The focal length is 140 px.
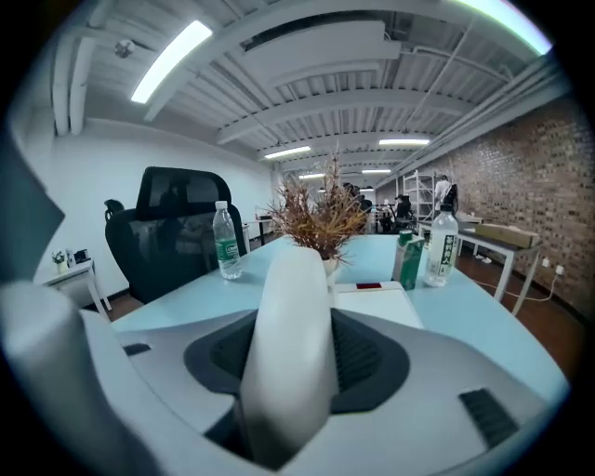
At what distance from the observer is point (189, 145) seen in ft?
6.30

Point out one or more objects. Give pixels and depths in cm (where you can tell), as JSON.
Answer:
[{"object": "plastic bottle", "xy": [443, 246]}, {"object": "white telephone handset", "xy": [293, 345], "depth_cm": 7.4}, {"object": "green carton", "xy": [411, 263], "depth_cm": 23.9}]

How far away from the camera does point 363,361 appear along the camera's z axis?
0.06m

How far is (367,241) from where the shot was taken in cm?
68.7

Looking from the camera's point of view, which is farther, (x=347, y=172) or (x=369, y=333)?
(x=347, y=172)

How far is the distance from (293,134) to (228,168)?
1.78 metres

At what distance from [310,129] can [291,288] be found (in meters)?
3.77

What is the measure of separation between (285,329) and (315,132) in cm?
394.2

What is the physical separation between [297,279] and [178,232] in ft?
1.51

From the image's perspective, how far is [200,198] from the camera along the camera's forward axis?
44.0cm

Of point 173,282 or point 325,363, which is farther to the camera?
point 173,282

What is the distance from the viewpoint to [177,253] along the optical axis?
35.1cm

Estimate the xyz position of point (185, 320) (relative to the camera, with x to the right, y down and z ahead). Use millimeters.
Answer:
(-223, 163, 208)

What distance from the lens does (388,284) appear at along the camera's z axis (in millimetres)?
185

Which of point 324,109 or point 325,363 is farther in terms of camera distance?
point 324,109

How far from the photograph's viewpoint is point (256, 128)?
2244 mm

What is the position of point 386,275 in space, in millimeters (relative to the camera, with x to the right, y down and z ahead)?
(236, 102, 336)

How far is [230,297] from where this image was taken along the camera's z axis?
29.5cm
